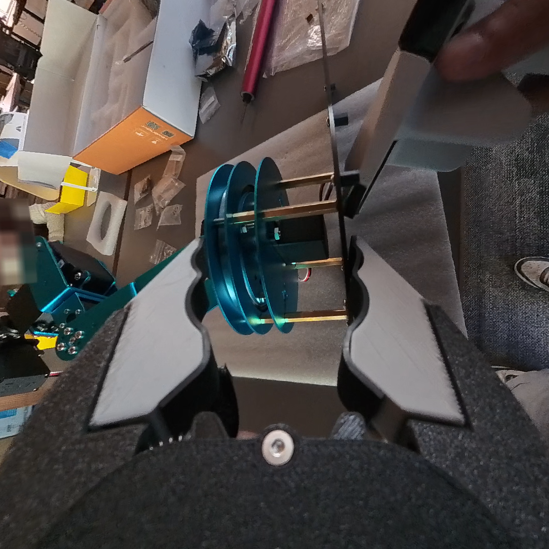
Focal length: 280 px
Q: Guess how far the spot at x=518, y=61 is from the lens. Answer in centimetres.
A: ~10 cm
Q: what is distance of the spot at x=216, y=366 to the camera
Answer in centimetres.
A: ~8 cm
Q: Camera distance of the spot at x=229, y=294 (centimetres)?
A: ~15 cm
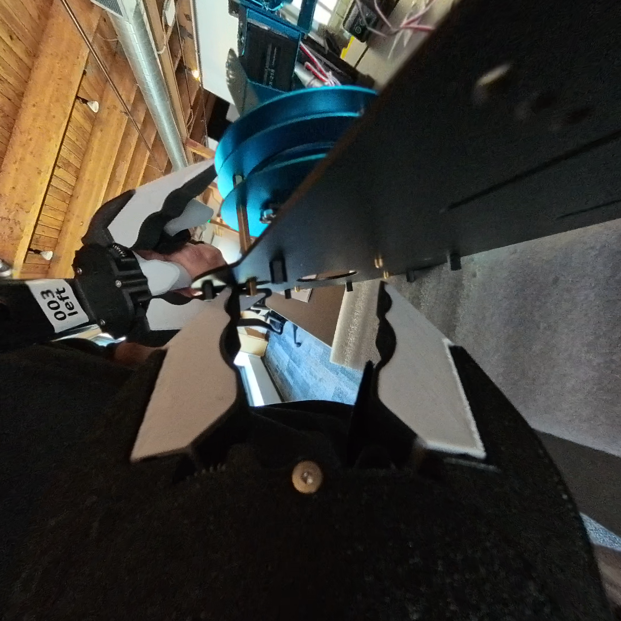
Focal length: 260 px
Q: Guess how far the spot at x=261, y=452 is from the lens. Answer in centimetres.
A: ~23 cm
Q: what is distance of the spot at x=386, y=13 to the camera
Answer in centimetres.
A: ~50 cm
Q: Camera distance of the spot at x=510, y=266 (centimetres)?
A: ~13 cm
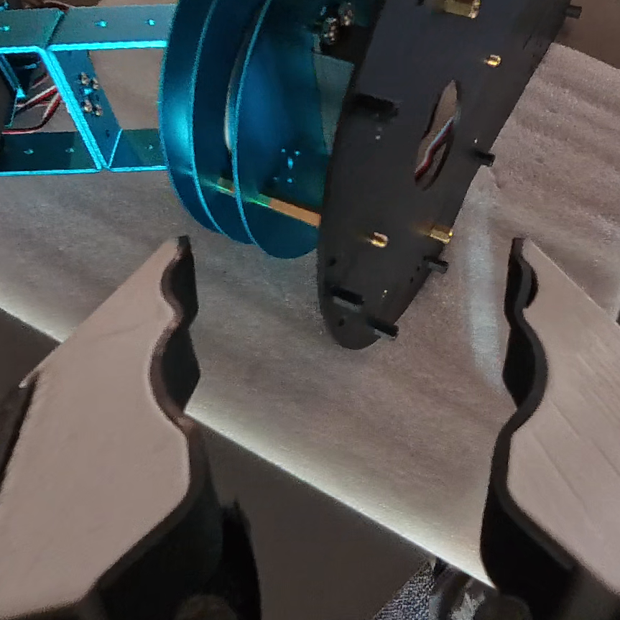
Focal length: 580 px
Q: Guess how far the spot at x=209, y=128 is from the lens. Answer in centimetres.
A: ~18 cm
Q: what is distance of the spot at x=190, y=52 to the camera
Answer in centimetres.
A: ~18 cm
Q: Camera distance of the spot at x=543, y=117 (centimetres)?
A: ~30 cm
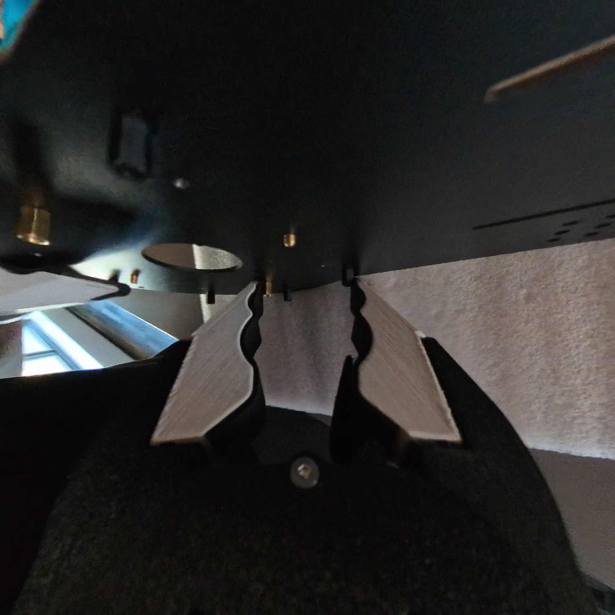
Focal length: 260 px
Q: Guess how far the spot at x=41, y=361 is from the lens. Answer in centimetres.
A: ~278 cm
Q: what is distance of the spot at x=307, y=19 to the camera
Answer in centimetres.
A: ~3 cm
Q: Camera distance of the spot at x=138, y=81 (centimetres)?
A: ~4 cm
